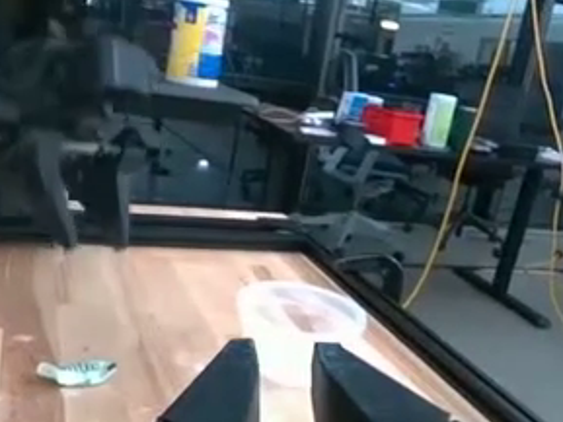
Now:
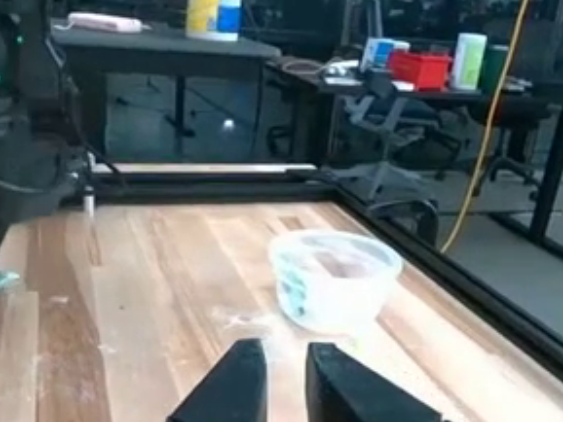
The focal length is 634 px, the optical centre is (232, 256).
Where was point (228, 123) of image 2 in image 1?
[203, 163]
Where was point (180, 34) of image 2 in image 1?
[161, 76]
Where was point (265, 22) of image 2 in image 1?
[244, 68]
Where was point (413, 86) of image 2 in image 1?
[385, 141]
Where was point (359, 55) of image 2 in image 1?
[334, 107]
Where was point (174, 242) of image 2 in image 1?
[143, 284]
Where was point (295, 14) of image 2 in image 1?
[274, 63]
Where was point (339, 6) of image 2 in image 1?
[318, 59]
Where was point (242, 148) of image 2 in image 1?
[215, 190]
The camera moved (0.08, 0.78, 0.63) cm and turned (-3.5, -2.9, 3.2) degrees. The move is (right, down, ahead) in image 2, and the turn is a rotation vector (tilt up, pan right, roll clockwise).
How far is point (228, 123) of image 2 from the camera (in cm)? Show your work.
Match in image 1: (203, 163)
Lens distortion: small
Without the rotation = (203, 163) rotated by (3.5, 2.9, -3.2) degrees = (229, 124)
Parallax in x = 229 − 228 = 1 px, too small to triangulate
Estimated depth ≈ 330.5 cm
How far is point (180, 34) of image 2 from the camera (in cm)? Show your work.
Match in image 1: (161, 76)
Lens distortion: small
Without the rotation = (161, 76) rotated by (3.5, 2.9, -3.2) degrees = (181, 38)
Parallax in y = 38 − 34 = 4 px, too small to triangulate
Estimated depth ≈ 140.2 cm
